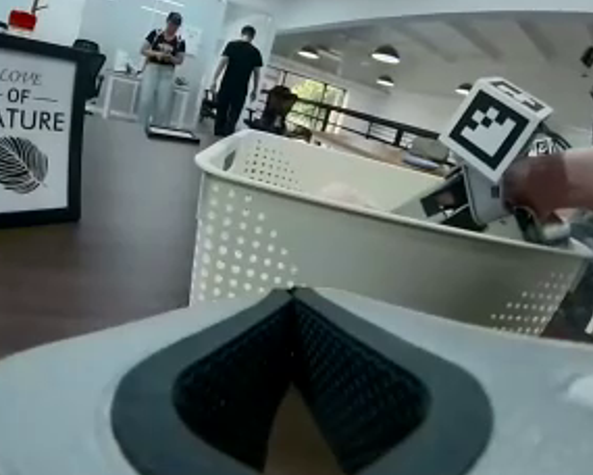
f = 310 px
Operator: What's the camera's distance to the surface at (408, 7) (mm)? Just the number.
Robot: 2646
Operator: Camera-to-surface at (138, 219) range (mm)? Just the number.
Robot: 400
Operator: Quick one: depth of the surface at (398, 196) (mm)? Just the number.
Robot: 450
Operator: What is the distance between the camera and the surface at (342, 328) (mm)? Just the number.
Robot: 90
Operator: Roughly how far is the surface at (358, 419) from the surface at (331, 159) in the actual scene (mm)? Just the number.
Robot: 381
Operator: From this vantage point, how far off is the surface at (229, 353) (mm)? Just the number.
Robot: 84
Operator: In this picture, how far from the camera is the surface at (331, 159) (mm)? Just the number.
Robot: 431
